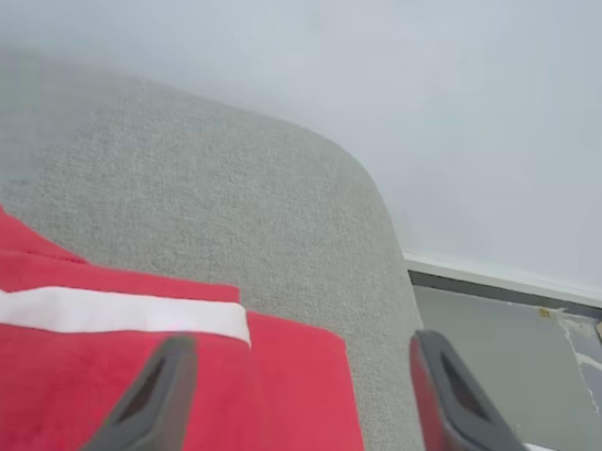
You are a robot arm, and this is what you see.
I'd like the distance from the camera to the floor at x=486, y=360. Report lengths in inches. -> 32.4
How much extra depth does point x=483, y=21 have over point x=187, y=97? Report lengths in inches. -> 4.7
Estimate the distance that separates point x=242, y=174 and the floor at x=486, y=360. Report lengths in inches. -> 23.6
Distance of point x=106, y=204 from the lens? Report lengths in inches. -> 12.3
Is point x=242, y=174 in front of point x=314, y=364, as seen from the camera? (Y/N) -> N
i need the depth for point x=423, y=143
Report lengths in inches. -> 25.4
